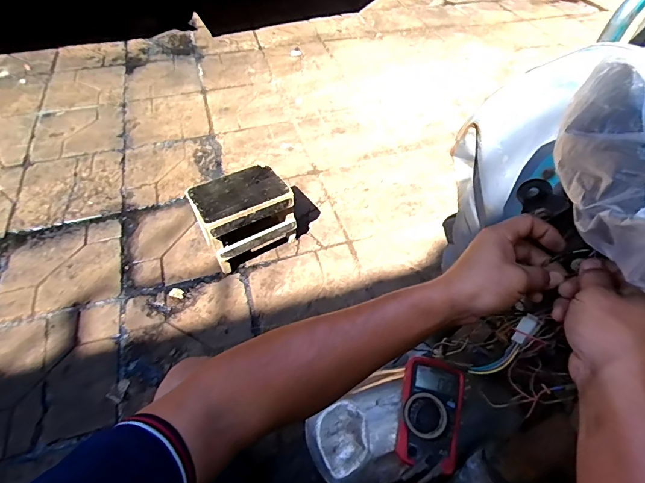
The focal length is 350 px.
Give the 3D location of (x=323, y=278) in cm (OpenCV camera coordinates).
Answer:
(0.3, 13.5, 126.8)

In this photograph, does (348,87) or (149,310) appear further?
(348,87)

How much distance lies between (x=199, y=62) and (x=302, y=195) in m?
1.292

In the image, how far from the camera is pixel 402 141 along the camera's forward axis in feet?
5.626

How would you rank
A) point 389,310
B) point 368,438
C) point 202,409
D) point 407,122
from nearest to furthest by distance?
point 202,409 → point 389,310 → point 368,438 → point 407,122

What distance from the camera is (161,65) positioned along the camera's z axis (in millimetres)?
2079

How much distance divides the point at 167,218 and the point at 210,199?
0.340 metres

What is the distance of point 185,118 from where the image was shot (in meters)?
1.769

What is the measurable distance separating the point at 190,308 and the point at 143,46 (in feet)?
6.247

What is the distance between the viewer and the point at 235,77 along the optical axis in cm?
203.5

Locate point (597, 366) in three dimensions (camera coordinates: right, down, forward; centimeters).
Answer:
(21.1, 9.6, 26.7)

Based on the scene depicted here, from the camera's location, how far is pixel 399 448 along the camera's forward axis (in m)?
0.444

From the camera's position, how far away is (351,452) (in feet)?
1.564

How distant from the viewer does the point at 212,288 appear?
1.201 metres

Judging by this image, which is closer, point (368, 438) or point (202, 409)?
point (202, 409)

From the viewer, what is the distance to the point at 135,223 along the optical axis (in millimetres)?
1367

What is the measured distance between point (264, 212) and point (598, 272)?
926mm

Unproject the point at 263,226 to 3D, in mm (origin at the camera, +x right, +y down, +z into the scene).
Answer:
(-201, -52, 1177)

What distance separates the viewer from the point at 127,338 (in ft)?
3.561

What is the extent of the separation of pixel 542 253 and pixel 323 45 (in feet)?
7.645

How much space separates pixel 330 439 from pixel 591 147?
0.469 meters

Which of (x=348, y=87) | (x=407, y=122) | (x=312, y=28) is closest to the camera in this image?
(x=407, y=122)

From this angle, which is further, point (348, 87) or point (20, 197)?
point (348, 87)
